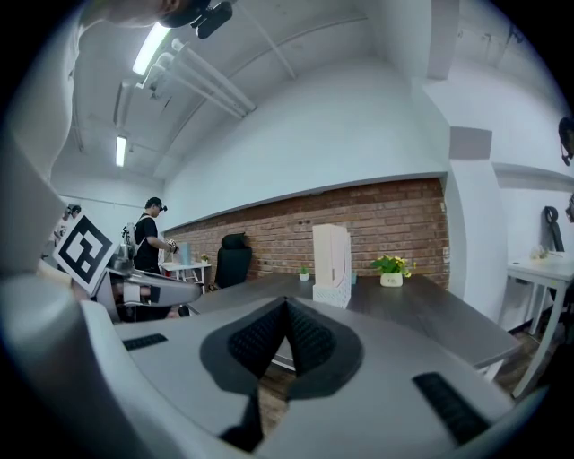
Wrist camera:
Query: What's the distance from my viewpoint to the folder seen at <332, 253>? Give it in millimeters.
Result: About 403 mm.
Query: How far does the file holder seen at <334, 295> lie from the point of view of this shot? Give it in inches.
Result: About 15.2 in.
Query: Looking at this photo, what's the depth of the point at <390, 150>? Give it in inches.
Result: About 28.3 in.
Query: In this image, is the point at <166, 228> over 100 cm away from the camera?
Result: Yes.
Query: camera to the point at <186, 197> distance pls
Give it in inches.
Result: About 84.7 in.
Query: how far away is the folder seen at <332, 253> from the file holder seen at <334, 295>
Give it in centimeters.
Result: About 13.4 cm.
